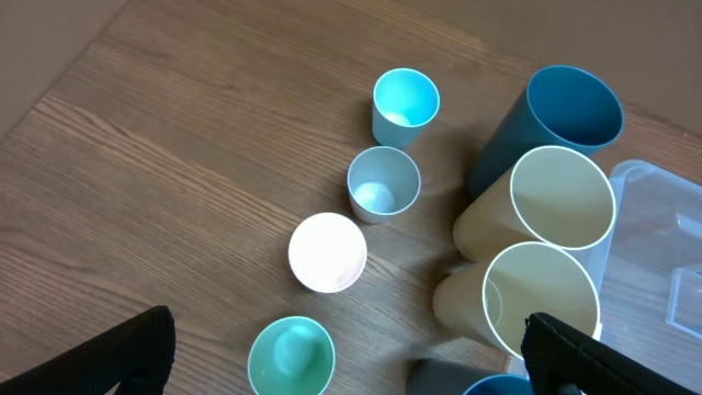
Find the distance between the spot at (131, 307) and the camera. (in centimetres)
It's roughly 39.2 cm from the lens.
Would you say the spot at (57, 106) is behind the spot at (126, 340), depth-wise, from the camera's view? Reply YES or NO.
YES
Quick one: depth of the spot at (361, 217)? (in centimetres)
The camera is 42.9 cm from the spot at (361, 217).
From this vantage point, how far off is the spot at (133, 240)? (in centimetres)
Approximately 41.4 cm.
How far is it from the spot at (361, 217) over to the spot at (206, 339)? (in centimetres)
Approximately 21.9 cm.
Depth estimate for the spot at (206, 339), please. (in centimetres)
It's 38.9 cm away.
